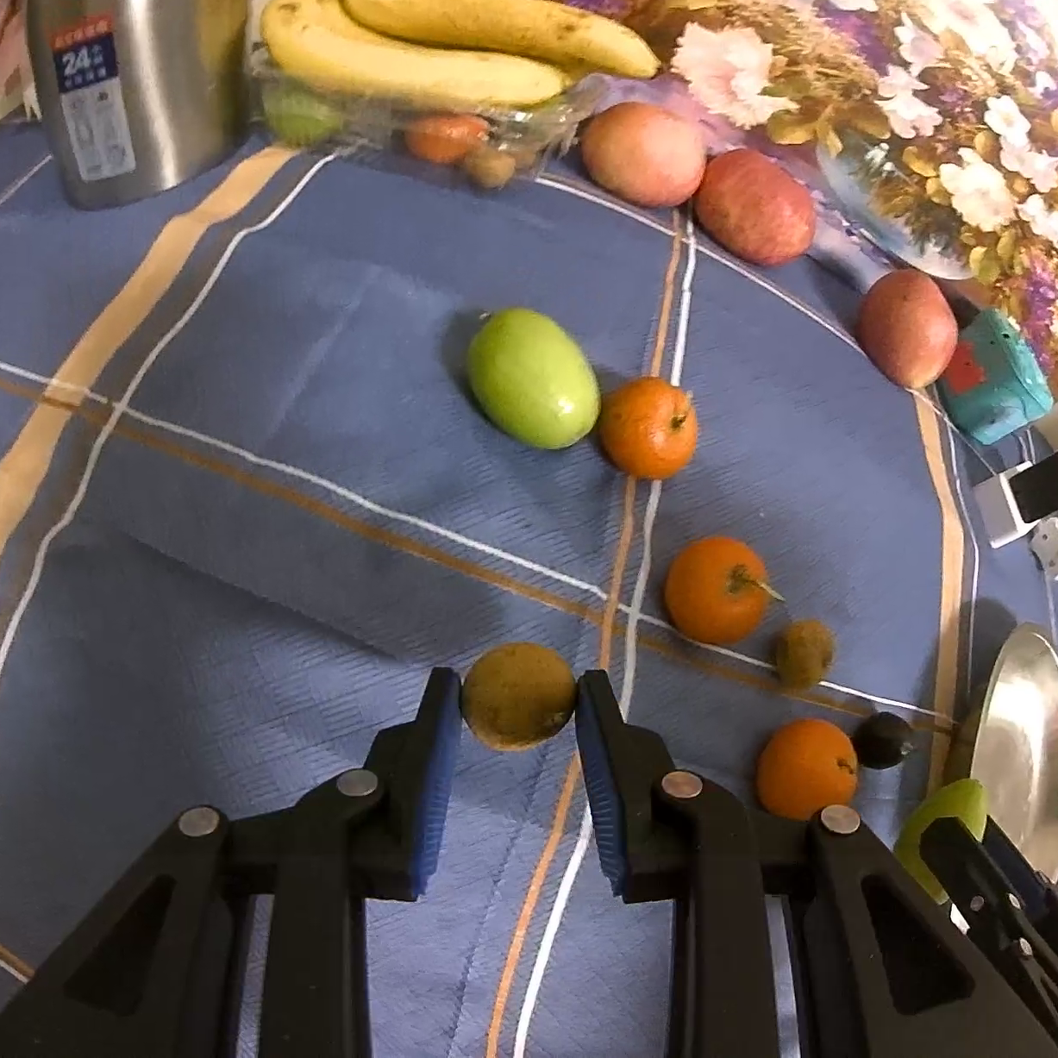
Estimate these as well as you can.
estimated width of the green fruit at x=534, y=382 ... 50 mm
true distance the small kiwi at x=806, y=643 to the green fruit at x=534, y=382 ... 135 mm
